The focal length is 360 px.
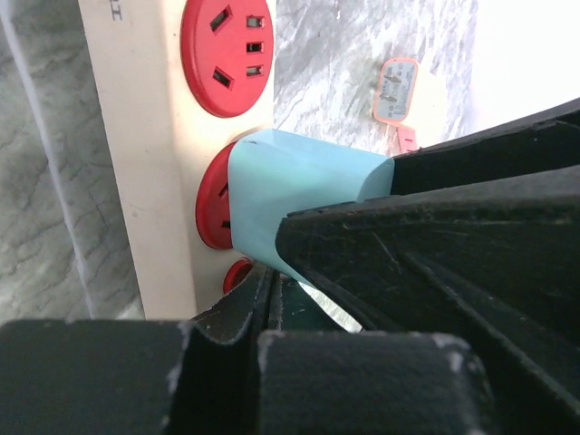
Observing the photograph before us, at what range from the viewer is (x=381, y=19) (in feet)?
0.754

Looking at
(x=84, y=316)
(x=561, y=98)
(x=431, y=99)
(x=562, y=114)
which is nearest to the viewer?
(x=562, y=114)

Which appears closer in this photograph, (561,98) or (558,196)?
(558,196)

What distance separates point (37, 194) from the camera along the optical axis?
106 mm

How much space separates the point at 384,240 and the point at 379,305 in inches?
0.72

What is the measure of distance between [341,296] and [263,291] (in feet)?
0.079

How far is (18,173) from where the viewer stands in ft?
0.331

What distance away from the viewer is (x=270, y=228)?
103 millimetres

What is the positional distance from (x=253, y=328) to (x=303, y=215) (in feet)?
0.100

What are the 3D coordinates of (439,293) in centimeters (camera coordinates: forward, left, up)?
(7.1, -3.0, -1.5)

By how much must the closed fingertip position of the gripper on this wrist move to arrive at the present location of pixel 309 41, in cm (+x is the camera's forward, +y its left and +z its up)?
(3.2, -1.7, 10.9)

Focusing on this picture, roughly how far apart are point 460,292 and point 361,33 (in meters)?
0.195

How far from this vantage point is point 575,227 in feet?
0.167

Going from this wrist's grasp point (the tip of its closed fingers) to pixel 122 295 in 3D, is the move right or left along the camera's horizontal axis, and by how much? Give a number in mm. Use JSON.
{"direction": "left", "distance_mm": 59}

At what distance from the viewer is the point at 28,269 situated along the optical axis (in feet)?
0.359

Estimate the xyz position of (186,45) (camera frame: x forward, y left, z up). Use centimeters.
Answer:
(8.2, 2.4, 4.0)

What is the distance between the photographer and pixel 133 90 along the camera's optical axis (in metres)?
0.089

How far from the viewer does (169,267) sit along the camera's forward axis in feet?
0.375

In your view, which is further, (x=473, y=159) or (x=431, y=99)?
(x=431, y=99)

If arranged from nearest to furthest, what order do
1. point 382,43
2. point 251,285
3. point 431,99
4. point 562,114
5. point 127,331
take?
point 127,331
point 562,114
point 251,285
point 382,43
point 431,99

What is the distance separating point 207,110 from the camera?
94 mm

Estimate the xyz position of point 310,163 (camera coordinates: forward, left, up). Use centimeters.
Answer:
(9.4, -0.6, 1.5)

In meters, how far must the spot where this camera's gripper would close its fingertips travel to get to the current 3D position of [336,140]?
0.109

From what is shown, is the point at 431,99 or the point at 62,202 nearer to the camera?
the point at 62,202

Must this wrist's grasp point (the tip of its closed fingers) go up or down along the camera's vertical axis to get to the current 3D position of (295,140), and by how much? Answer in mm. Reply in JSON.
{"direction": "up", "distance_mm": 41}

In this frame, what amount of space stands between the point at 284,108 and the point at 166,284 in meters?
0.107

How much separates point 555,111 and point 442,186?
0.102 ft
